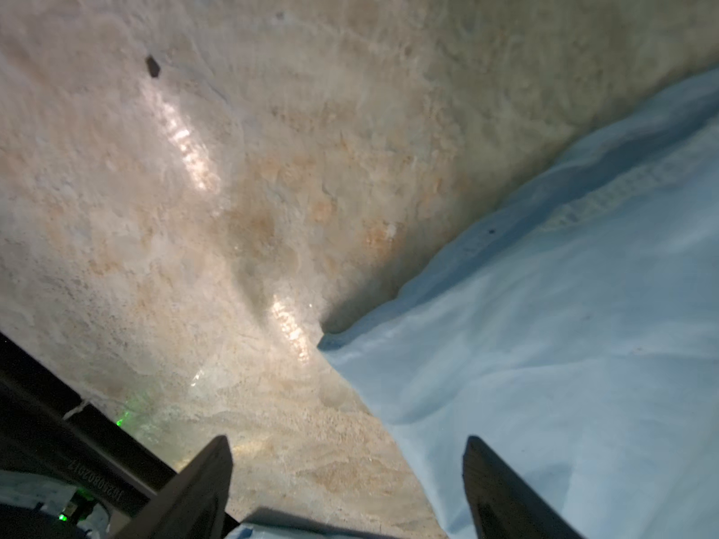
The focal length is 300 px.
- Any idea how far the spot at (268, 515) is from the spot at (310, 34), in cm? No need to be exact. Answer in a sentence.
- The actual distance between the spot at (268, 515) and the spot at (310, 34) is close to 23 cm.
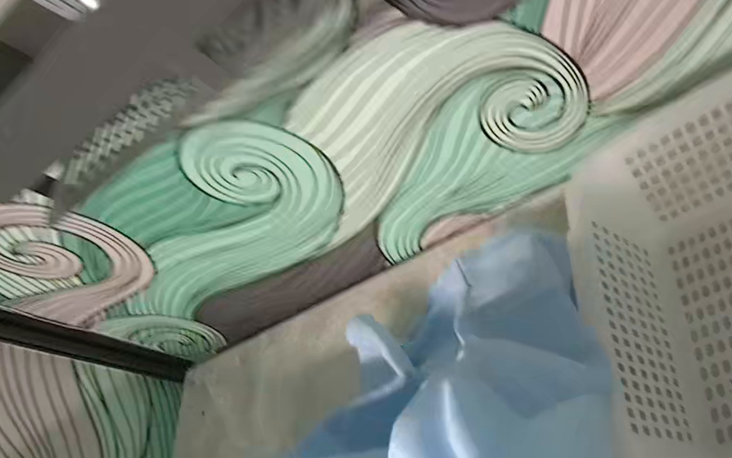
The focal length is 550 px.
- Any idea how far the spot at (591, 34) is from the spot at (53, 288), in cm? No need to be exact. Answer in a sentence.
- The actual distance between the spot at (591, 34) and the spot at (53, 288) is close to 73 cm.
